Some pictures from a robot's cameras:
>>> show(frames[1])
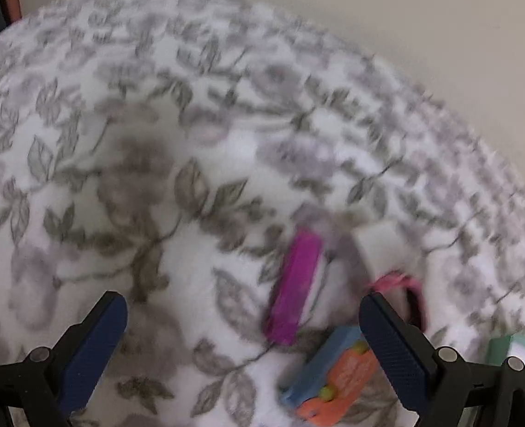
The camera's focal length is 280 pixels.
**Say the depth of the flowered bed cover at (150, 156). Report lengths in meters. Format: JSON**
{"answer_m": 0.208}

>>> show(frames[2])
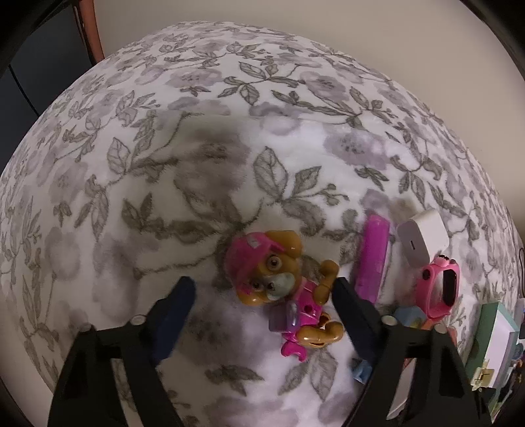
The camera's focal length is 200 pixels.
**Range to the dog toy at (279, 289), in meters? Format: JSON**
{"answer_m": 0.093}

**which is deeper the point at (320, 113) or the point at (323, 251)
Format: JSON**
{"answer": "point at (320, 113)"}

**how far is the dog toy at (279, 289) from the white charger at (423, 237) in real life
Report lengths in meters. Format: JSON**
{"answer_m": 0.118}

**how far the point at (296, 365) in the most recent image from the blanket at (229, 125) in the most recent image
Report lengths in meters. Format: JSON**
{"answer_m": 0.193}

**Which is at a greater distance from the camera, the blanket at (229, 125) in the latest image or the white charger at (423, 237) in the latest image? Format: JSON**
{"answer": "blanket"}

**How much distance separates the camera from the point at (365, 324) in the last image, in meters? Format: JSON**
{"answer_m": 0.066}

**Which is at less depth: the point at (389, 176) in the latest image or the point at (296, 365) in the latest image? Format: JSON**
{"answer": "point at (296, 365) in the latest image"}

